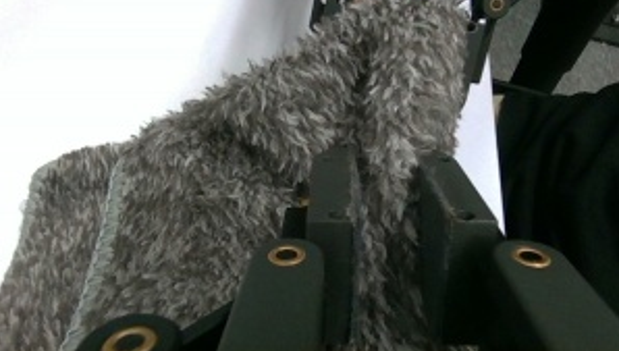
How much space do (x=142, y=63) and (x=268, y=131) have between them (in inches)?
4.78

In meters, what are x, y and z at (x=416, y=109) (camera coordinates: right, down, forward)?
(0.023, -0.014, 0.095)

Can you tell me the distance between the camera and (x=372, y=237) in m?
0.09

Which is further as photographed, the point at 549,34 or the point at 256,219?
the point at 549,34

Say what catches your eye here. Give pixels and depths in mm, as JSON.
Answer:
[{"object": "fuzzy grey sock", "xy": [244, 175], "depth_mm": 114}]

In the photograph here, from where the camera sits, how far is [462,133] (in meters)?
0.21

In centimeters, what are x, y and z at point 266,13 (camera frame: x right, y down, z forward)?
(-2.1, -8.2, 22.5)

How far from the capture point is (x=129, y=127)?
19.0cm

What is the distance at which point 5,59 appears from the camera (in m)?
0.20

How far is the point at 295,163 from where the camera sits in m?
0.11

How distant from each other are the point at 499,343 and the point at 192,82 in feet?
0.56

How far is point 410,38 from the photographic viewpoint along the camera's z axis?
3.99 inches

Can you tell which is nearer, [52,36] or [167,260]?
[167,260]

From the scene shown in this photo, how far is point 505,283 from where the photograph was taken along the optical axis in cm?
6.5

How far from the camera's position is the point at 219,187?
0.374 feet

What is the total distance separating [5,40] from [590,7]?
1.527 feet

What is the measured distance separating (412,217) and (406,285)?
0.01 metres

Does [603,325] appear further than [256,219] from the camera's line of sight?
No
